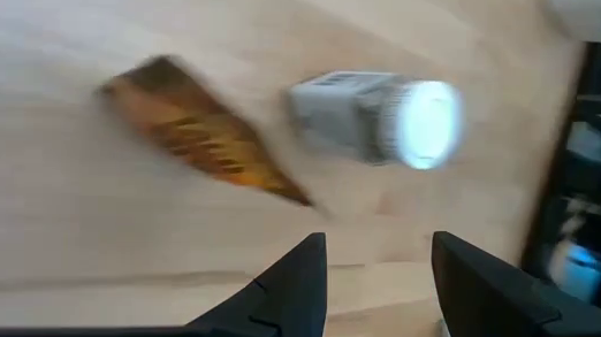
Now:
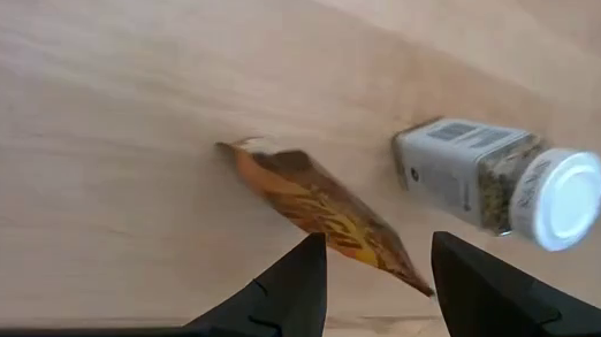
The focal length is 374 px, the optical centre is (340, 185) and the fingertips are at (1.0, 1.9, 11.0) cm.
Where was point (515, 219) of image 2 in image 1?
[384, 143]
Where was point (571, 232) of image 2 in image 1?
[433, 152]
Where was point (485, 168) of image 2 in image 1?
[357, 102]
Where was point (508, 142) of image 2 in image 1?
[378, 80]
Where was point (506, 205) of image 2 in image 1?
[376, 132]
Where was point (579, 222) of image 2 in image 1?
[440, 144]
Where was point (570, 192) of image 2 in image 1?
[429, 116]
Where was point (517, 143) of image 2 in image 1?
[386, 81]
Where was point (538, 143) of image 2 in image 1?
[404, 79]
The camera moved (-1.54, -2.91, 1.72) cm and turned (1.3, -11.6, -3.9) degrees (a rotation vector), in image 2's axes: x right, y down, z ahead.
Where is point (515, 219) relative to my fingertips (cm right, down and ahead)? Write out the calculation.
In image 1: (384, 143)
Lens distortion: small
Corrected for the turn = (384, 143) rotated by (-1.3, 11.6, 3.9) degrees = (466, 156)
Parallax in y = 156 - 219 = -63 px
Pixels from centre = 156 - 185 = -29 px
Depth = (focal length * move down - pixels from centre * move ahead) / parallax = (374 * (-2.91) - (-29) * 1.72) / (-63) = (-1088.34 - (-49.88)) / (-63) = -1038.46 / (-63) = 16.5 cm
Right of the camera = (x - centre x) * depth / focal length = (515 - 340) * 16.5 / 374 = 7.7 cm
Down from the camera = (y - centre y) * depth / focal length = (219 - 185) * 16.5 / 374 = 1.5 cm
From the fingertips = (right, down, depth) - fingertips = (7.7, 1.5, 16.5) - (1.0, 1.9, 11.0) = (6.7, -0.4, 5.5) cm
Between the fingers? no
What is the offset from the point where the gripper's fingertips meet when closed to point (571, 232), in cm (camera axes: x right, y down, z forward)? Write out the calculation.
In image 1: (433, 152)
Lens distortion: small
Corrected for the turn = (433, 152) rotated by (-1.3, 11.6, 3.9) degrees = (521, 168)
Parallax in y = 168 - 232 = -64 px
Pixels from centre = 168 - 185 = -17 px
Depth = (focal length * move down - pixels from centre * move ahead) / parallax = (374 * (-2.91) - (-17) * 1.72) / (-64) = (-1088.34 - (-29.24)) / (-64) = -1059.1 / (-64) = 16.5 cm
Right of the camera = (x - centre x) * depth / focal length = (571 - 340) * 16.5 / 374 = 10.2 cm
Down from the camera = (y - centre y) * depth / focal length = (232 - 185) * 16.5 / 374 = 2.1 cm
From the fingertips = (right, down, depth) - fingertips = (10.2, 2.1, 16.5) - (1.0, 1.9, 11.0) = (9.2, 0.2, 5.5) cm
Between the fingers? no
